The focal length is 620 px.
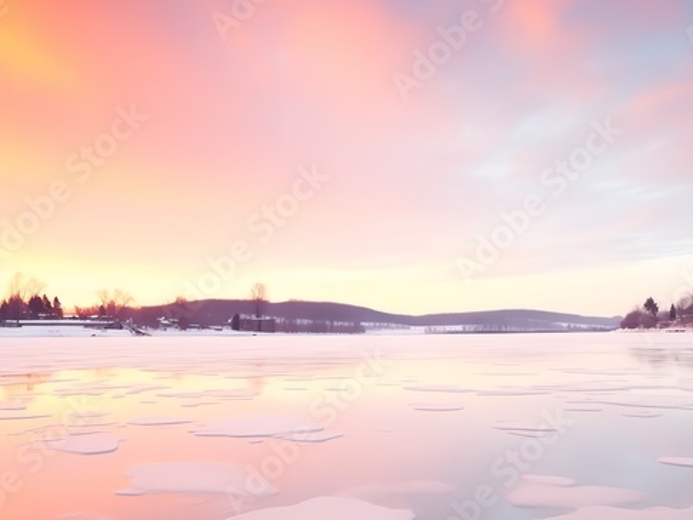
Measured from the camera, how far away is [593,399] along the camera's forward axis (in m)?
12.9

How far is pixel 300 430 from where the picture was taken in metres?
9.70

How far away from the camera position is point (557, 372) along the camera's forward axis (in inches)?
816

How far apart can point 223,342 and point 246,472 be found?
2393 inches

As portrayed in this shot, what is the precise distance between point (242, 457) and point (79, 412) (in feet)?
18.4

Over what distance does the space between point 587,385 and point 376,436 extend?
8962mm

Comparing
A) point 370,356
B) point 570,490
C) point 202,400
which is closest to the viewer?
point 570,490

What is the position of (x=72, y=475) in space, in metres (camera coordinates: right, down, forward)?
(-3.00, 2.38, 7.04)

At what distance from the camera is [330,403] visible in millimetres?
12966

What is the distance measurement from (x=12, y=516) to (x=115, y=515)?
0.88 metres

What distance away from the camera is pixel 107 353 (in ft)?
128

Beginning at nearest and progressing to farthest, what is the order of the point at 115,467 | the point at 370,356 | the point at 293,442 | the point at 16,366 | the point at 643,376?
the point at 115,467 → the point at 293,442 → the point at 643,376 → the point at 16,366 → the point at 370,356

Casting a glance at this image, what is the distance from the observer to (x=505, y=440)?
28.1 feet

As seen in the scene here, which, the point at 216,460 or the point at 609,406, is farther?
the point at 609,406

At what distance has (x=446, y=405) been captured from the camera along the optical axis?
12.5 m

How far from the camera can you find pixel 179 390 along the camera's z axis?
53.1 feet

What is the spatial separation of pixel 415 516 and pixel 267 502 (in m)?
1.45

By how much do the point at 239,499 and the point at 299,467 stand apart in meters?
1.32

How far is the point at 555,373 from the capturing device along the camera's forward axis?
791 inches

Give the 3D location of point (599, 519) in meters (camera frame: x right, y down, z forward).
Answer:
(2.16, 2.20, 5.16)

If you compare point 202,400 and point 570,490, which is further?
point 202,400

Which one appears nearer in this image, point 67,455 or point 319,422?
point 67,455

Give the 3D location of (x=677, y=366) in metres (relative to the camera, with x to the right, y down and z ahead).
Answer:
(12.40, 4.00, 22.39)
